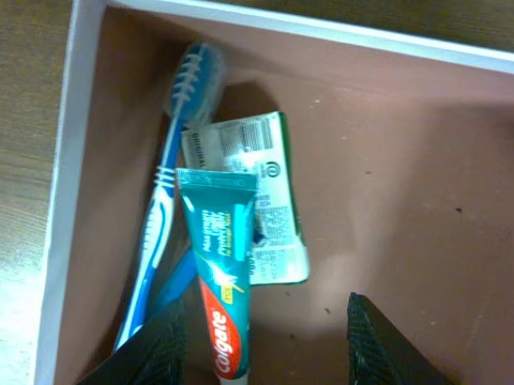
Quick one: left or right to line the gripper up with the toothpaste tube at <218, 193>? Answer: left
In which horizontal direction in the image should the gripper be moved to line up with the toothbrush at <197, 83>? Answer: left
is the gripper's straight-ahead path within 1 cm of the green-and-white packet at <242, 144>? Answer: no
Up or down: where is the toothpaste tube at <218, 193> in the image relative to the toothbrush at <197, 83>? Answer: down
